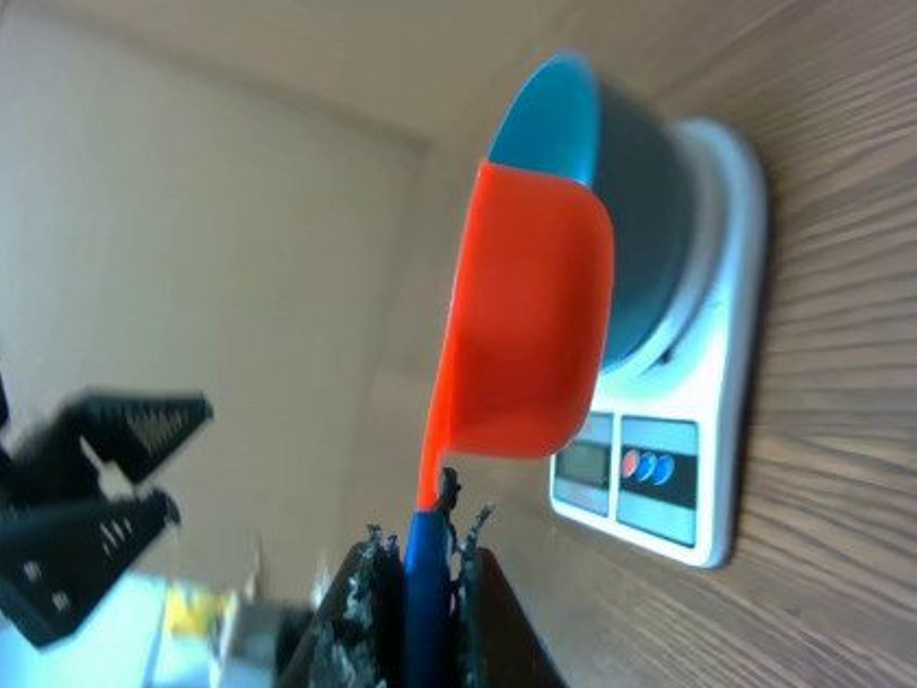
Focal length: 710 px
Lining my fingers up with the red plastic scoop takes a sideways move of 15 millimeters to the right.
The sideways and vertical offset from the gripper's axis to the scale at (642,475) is 96 millimeters to the right and 143 millimeters down.
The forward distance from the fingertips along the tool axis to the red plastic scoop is 46 millimeters.
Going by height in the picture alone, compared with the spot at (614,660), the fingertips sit higher.
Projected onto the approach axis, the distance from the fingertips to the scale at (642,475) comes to 217 millimeters.
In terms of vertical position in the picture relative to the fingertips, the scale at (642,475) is further up.
